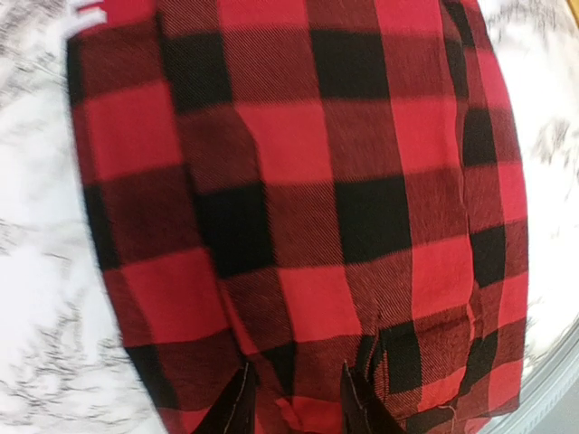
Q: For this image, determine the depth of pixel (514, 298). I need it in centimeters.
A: Looks like 17.8 cm.
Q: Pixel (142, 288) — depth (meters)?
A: 0.126 m, roughly.
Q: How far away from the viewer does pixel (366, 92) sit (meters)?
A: I'd estimate 0.131 m.
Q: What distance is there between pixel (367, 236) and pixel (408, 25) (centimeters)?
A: About 11.4 cm.
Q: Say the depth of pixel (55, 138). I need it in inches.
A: Looks like 4.5 in.
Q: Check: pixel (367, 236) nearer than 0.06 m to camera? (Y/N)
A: N.
